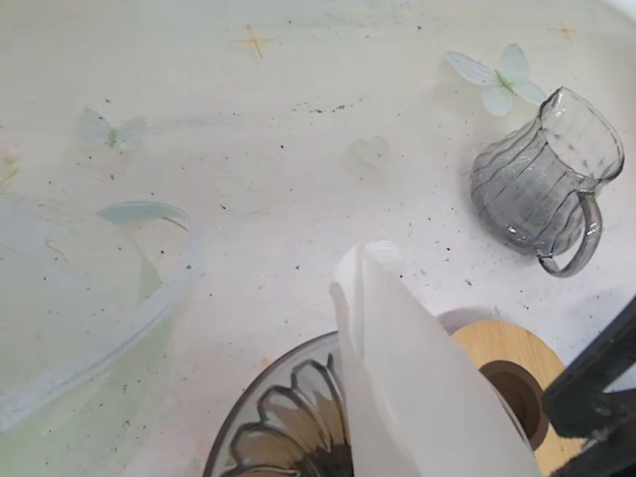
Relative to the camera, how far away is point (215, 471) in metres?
0.15

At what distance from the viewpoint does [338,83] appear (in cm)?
48.6

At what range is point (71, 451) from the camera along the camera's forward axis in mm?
309

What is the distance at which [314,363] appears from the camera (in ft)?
0.57

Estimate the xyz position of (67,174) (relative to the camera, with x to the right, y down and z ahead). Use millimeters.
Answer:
(-161, -38, 388)

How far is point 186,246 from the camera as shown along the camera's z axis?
380 millimetres

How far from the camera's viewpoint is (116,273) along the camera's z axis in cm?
36.2

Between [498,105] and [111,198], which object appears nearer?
[111,198]

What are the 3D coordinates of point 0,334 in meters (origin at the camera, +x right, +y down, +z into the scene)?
(-0.175, 0.053, 0.331)

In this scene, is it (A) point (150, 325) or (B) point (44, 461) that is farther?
(A) point (150, 325)

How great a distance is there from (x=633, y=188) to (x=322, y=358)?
1.568ft

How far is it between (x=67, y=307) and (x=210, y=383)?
94mm

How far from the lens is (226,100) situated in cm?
44.8

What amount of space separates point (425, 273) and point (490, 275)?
5.9 cm

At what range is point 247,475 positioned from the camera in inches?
6.44

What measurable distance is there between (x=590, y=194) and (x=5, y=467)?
0.40 meters

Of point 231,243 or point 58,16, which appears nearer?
point 231,243
